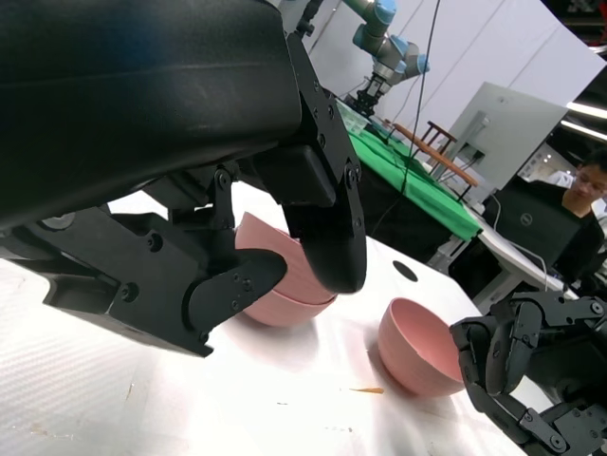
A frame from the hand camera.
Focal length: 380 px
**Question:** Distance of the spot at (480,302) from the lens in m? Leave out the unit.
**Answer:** 1.95

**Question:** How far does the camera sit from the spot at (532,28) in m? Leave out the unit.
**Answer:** 2.09

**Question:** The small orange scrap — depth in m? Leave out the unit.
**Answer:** 0.36

